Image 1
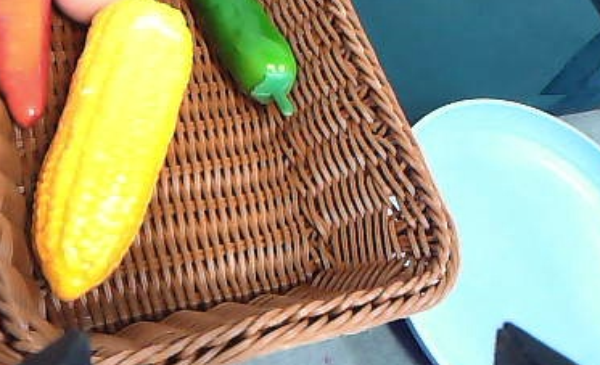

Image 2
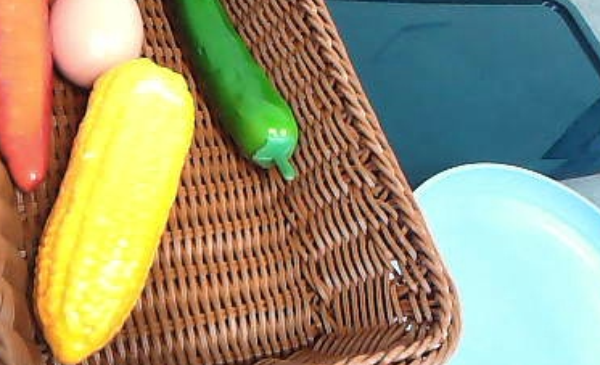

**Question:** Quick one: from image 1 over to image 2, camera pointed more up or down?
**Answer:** Up

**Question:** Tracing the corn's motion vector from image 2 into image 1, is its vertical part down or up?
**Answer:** Up

